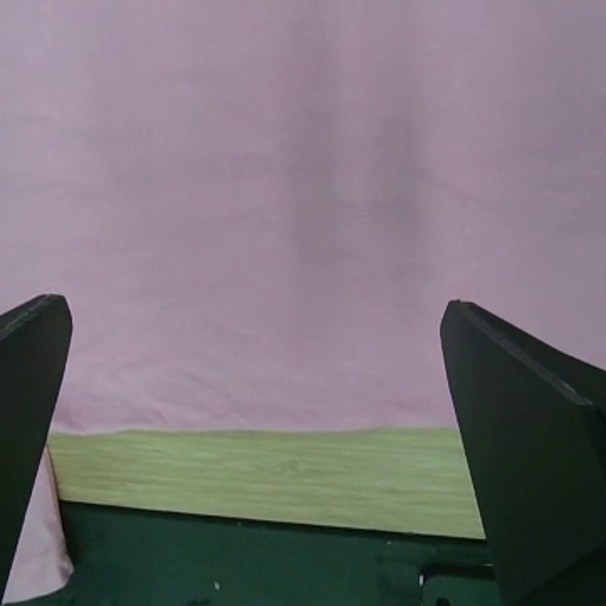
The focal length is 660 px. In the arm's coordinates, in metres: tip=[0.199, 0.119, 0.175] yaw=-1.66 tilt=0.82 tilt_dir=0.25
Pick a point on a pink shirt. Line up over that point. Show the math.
Pink shirt: pixel (262, 96)
Going straight down, the gripper lands at: (374, 236)
Gap right in the image ≈ -0.054 m
Gap up in the image ≈ 0.064 m
Image right, in the arm's axes = (cos(yaw), sin(yaw)) = (cos(-1.66), sin(-1.66)) = (-0.089, -0.996)
Image up, in the arm's axes = (-sin(yaw), cos(yaw)) = (0.996, -0.089)
Move = gap right × image right + gap up × image up = -0.054 × (-0.089, -0.996) + 0.064 × (0.996, -0.089) = (0.069, 0.048) m
New position = tip + move = (0.199, 0.119) + (0.069, 0.048) = (0.268, 0.167) m
Length of the move = √(0.069² + 0.048²) = 0.084 m
Lined up before the move (within 0.02 m)? 0.084 ≥ 0.02, so no
